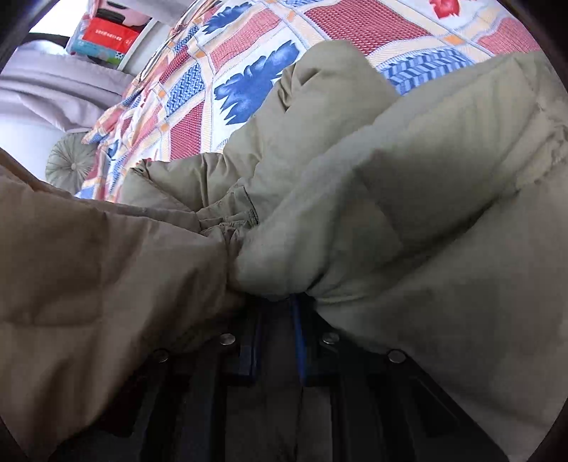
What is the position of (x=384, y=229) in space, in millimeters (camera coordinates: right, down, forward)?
(34, -5, 65)

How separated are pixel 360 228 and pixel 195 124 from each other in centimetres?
32.1

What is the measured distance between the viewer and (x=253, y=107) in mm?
194

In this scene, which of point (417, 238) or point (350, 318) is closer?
point (417, 238)

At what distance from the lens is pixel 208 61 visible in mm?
287

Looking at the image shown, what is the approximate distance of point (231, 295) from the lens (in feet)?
0.310

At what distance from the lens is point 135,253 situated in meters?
0.076

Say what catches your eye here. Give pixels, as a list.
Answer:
- coat [426,213]

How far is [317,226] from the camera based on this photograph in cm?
7.2

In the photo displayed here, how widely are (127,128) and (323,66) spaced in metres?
0.623

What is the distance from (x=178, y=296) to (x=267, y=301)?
0.043 metres

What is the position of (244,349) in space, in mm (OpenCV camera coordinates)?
(-12, 36, 68)

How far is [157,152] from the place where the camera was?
1.126 ft

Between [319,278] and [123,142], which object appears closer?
[319,278]

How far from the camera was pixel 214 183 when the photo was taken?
13.9cm

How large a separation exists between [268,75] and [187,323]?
0.812 ft

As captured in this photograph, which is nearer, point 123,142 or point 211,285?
point 211,285

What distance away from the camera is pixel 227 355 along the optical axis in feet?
0.217
